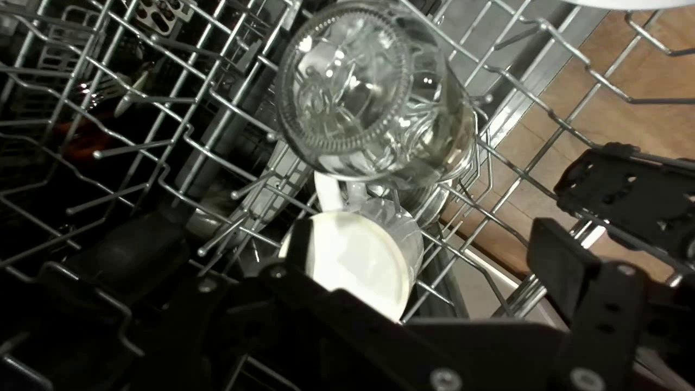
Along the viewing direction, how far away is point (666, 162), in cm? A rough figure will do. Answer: About 23 centimetres.
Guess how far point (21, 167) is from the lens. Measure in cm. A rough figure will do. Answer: About 34 centimetres.
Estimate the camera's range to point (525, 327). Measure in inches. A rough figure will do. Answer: About 4 inches.
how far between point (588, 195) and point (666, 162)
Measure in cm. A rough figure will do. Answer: About 5 centimetres.
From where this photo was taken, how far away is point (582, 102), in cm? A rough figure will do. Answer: About 30 centimetres.
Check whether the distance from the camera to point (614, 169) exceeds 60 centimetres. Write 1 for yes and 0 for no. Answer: 0
